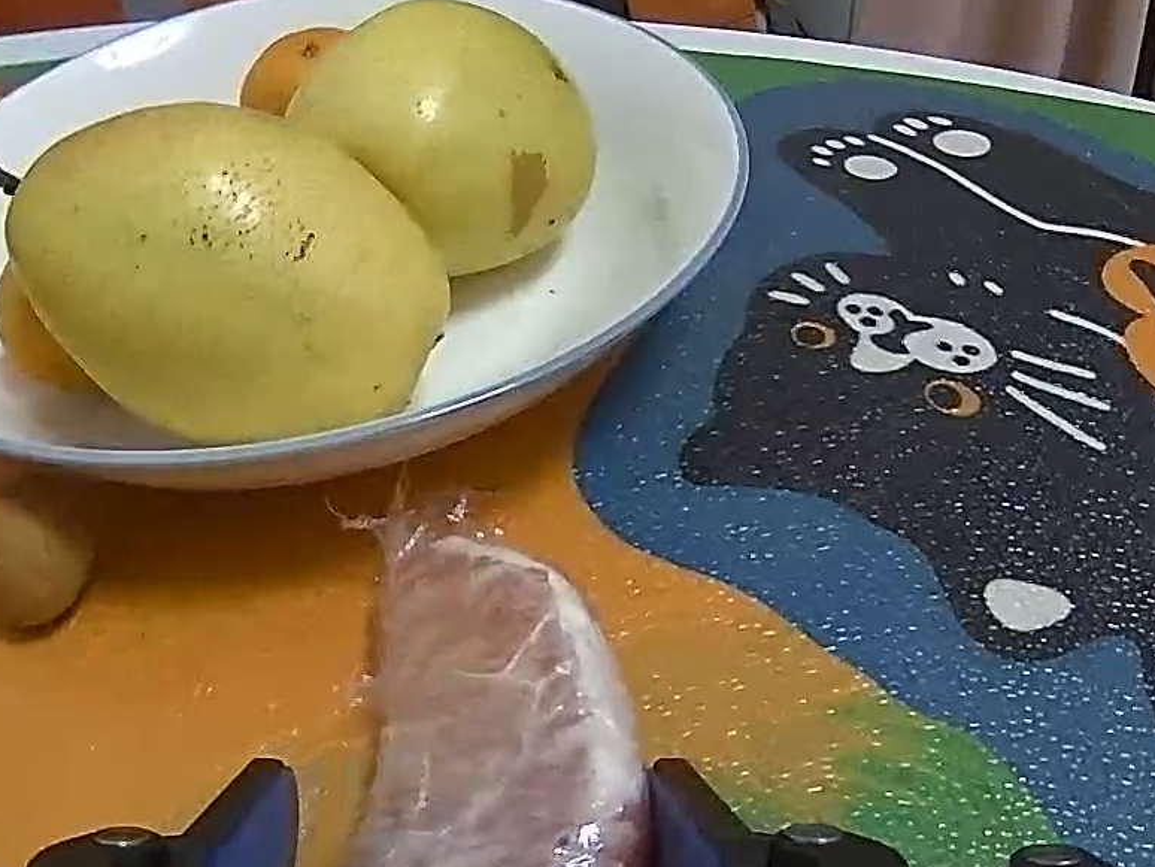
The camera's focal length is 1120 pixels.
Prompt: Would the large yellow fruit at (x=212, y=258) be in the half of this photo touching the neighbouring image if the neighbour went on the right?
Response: No.

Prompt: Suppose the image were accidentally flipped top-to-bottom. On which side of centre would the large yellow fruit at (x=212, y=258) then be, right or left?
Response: Left.

